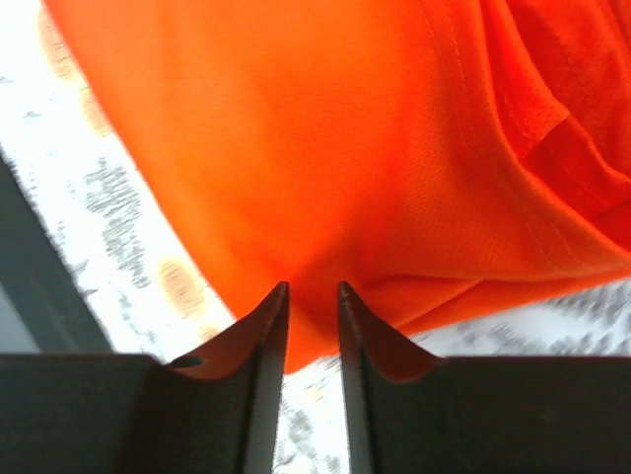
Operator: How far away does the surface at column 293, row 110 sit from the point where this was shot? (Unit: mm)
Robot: about 142 millimetres
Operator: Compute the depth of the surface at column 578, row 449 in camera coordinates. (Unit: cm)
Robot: about 2.9 centimetres
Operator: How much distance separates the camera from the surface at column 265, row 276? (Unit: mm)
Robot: about 171 millimetres
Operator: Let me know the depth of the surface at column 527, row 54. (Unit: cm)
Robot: about 10.4 centimetres
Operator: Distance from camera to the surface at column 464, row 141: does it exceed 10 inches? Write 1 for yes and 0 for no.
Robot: 0
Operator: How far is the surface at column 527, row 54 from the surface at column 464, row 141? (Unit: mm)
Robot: about 27 millimetres
